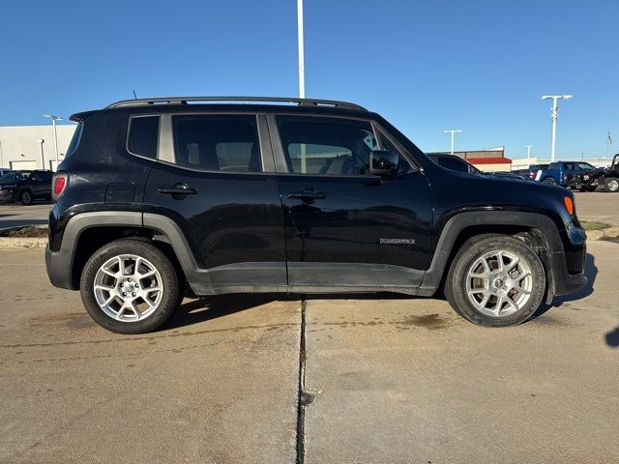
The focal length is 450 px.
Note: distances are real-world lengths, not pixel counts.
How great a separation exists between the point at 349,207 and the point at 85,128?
2.37 m

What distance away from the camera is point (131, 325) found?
12.7 feet

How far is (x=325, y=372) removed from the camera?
315 cm

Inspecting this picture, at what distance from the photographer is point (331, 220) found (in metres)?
3.76

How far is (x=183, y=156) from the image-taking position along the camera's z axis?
12.6ft

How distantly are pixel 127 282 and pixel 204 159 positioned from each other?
1240 millimetres

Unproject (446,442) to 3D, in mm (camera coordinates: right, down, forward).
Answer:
(716, 1101, 2373)

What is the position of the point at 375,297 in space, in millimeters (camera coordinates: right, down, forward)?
(714, 704, 4887)

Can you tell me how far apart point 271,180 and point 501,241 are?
2.05 meters

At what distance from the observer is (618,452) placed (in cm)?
227

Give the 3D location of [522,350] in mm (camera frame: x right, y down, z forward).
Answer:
(1651, 917, 3510)

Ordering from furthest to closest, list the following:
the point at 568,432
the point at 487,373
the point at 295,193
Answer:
the point at 295,193, the point at 487,373, the point at 568,432

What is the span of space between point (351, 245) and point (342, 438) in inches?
67.4

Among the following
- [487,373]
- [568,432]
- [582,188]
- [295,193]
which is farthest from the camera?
[582,188]

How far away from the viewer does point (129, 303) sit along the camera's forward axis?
3867mm

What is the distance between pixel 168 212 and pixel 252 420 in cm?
188

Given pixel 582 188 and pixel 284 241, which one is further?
pixel 582 188

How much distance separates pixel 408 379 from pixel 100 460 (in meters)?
1.89

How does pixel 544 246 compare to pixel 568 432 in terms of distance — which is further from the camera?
pixel 544 246

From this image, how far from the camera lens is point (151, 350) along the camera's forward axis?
11.8 ft

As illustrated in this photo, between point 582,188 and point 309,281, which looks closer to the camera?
point 309,281

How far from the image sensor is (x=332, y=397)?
2820mm

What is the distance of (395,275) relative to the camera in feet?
12.7
